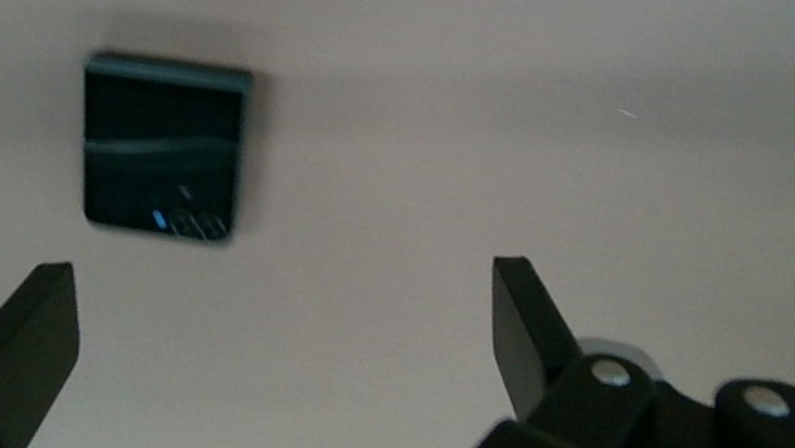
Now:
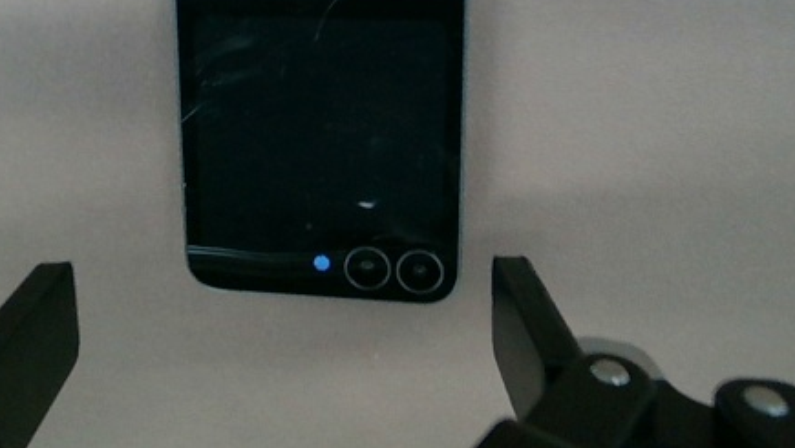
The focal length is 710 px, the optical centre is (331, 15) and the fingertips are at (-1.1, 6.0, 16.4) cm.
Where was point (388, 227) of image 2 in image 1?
[194, 202]
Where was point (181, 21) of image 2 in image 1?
[87, 87]
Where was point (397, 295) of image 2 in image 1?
[197, 236]
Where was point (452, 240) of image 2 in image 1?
[228, 209]
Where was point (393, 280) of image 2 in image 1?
[195, 228]
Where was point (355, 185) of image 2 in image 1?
[179, 180]
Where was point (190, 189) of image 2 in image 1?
[88, 177]
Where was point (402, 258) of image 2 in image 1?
[200, 217]
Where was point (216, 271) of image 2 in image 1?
[100, 219]
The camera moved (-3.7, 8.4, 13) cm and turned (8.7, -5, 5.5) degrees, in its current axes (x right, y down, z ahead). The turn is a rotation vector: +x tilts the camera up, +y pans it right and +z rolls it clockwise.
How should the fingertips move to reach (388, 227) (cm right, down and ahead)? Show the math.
Same point in image 1: (194, 202)
Lens distortion: small
Without the rotation = (194, 202) rotated by (-8.7, 5, -5.5) degrees = (276, 330)
Shift in x = 276 - 388 = -112 px
Pixels from centre = 276 - 331 = -55 px
Depth = (focal length × move right - pixels from centre × move ahead) / shift = (710 × (-3.7) - (-55) × 13) / (-112) = (-2627 - (-715)) / (-112) = -1912 / (-112) = 17.1 cm
Right of the camera = (x - centre x) × depth / focal length = (388 - 331) × 17.1 / 710 = 1.4 cm
Down from the camera = (y - centre y) × depth / focal length = (227 - 15) × 17.1 / 710 = 5.1 cm
From the fingertips = (right, down, depth) - fingertips = (1.4, 5.1, 17.1) - (-1.1, 6.0, 16.4) = (2.5, -0.9, 0.7) cm
Between the fingers? maybe
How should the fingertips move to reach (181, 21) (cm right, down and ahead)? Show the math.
Same point in image 1: (87, 87)
Lens distortion: small
Without the rotation = (87, 87) rotated by (-8.7, 5, -5.5) degrees = (162, 216)
Shift in y = 216 - 21 = 195 px
Pixels from centre = 216 - 15 = 201 px
Depth = (focal length × move down - pixels from centre × move ahead) / shift = (710 × 8.4 - 201 × 13) / 195 = (5964 - 2613) / 195 = 3351 / 195 = 17.2 cm
Right of the camera = (x - centre x) × depth / focal length = (181 - 331) × 17.2 / 710 = -3.6 cm
Down from the camera = (y - centre y) × depth / focal length = (21 - 15) × 17.2 / 710 = 0.1 cm
From the fingertips = (right, down, depth) - fingertips = (-3.6, 0.1, 17.2) - (-1.1, 6.0, 16.4) = (-2.5, -5.9, 0.8) cm
Between the fingers? no
